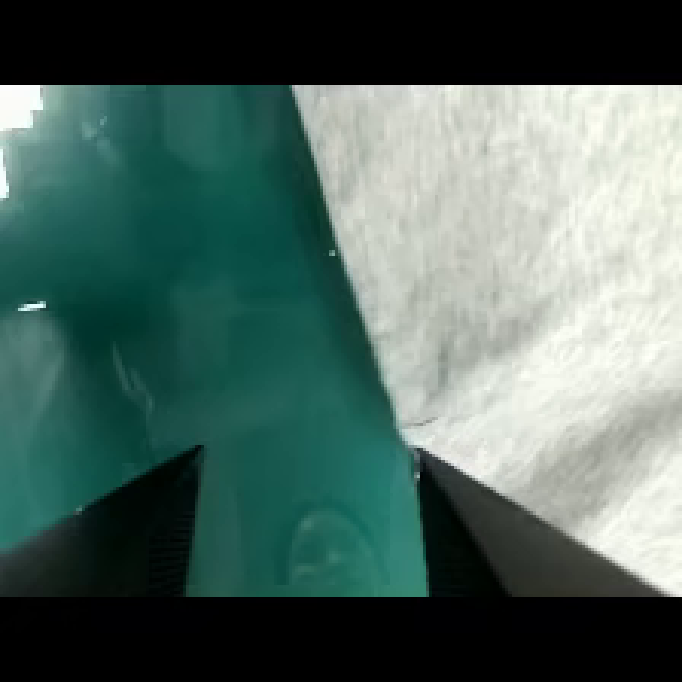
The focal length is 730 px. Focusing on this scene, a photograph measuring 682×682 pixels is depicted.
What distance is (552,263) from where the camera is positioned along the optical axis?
199mm

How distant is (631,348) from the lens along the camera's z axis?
8.57 inches

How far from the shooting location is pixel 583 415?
225 millimetres

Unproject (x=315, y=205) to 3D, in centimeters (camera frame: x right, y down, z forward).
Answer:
(-0.1, -3.6, 18.0)

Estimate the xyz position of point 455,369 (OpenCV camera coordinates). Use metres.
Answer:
(0.039, 0.005, 0.209)

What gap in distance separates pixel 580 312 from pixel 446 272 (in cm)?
4.4

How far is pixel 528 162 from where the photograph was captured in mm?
185

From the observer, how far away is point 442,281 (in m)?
0.195

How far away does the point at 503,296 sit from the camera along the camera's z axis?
20.0 cm

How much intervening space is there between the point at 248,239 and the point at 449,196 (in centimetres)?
5.2

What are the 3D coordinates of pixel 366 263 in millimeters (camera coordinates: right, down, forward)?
(13, -23, 188)

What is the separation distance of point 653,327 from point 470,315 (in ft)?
0.194

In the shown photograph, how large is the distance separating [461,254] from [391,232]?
21 mm

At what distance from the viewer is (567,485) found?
236 mm

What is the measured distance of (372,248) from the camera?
0.187m

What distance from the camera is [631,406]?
0.227 metres

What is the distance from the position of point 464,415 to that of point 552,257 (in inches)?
2.05
